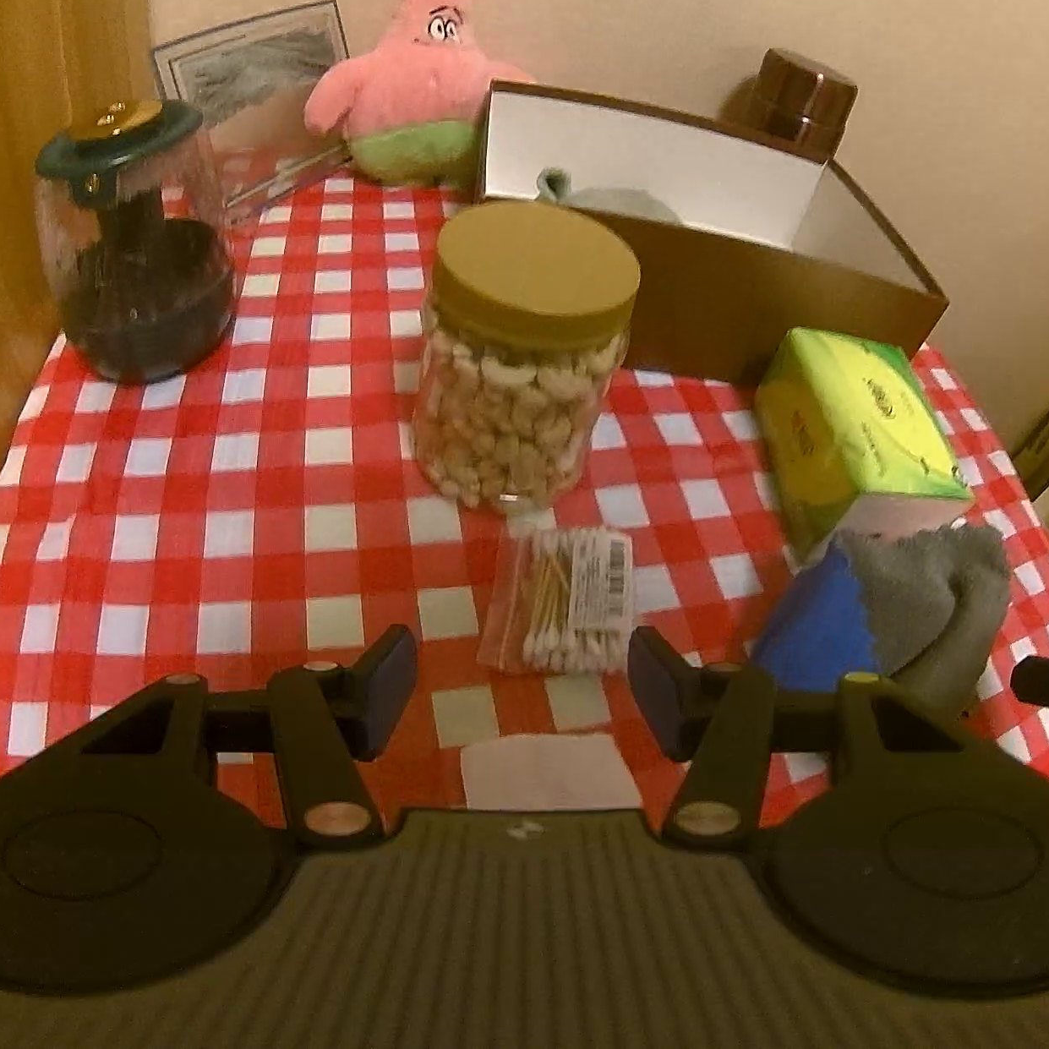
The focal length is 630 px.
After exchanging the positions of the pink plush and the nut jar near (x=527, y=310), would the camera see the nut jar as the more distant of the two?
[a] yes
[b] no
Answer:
[a]
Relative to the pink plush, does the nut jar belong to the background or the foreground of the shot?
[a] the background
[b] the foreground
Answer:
[b]
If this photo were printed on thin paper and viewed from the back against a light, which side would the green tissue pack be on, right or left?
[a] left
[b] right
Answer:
[a]
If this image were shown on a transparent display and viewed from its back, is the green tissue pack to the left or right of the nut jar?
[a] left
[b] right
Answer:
[a]
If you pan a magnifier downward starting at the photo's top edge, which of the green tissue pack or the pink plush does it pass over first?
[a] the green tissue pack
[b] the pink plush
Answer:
[b]
